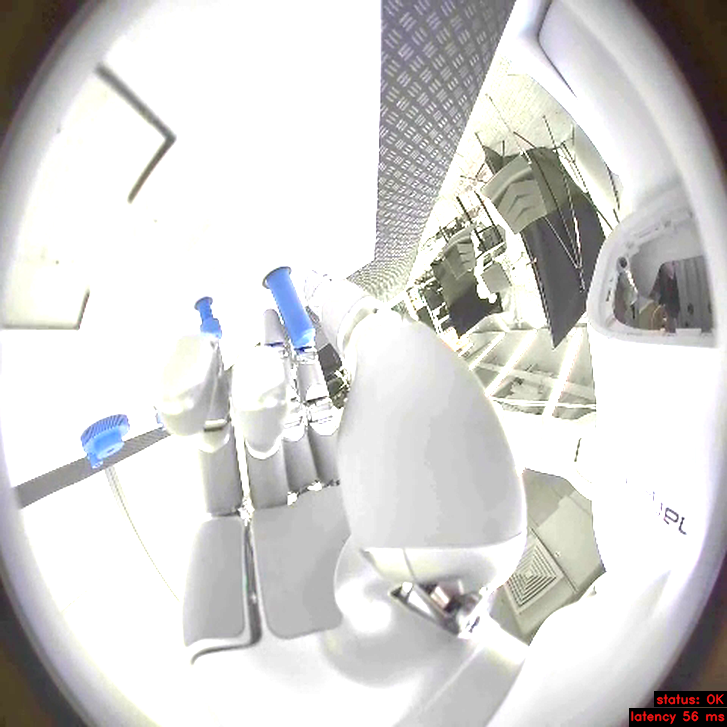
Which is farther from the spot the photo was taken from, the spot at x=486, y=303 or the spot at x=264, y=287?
The spot at x=486, y=303
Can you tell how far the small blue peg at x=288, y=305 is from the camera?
12.1 centimetres
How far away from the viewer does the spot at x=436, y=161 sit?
11.7 centimetres
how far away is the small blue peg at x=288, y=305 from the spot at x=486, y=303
311.8 centimetres
